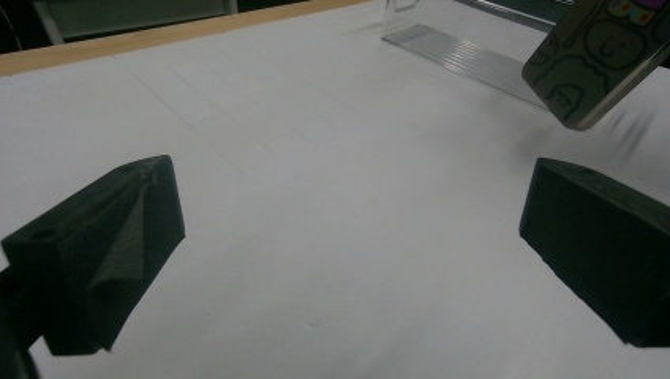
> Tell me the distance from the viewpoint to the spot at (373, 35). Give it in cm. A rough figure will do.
44 cm
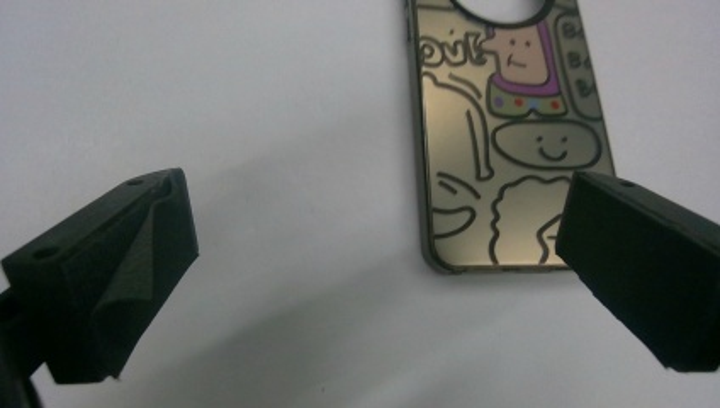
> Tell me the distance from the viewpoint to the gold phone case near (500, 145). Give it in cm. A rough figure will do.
14 cm
